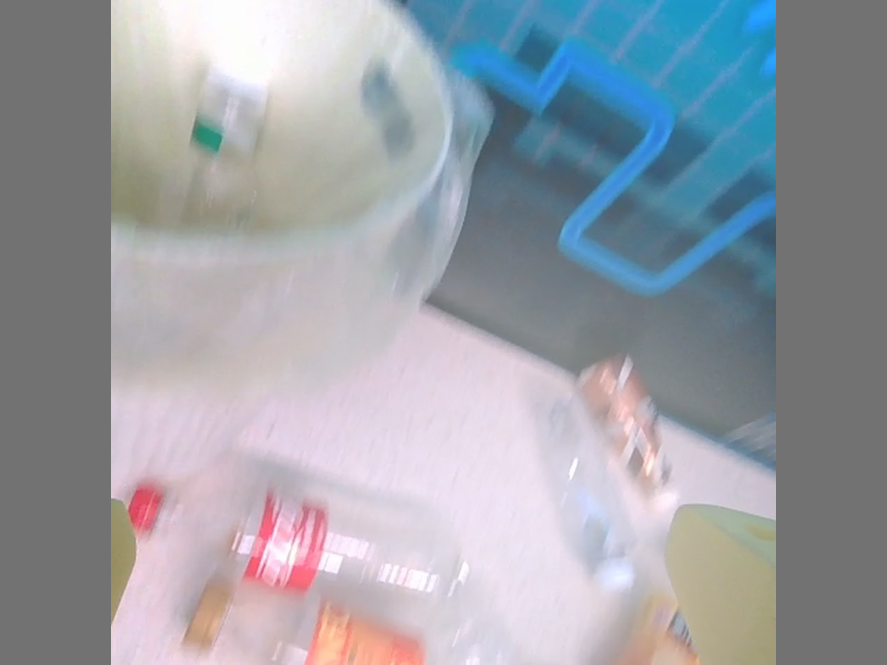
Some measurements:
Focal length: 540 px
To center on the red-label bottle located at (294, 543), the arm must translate left.
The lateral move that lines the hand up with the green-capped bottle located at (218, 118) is 11.8 cm to the left.
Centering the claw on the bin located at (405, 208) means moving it 0.2 cm to the right and 2.2 cm up.
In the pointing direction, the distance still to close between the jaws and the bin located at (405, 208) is 13.2 cm.
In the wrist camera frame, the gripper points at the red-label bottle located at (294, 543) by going down.
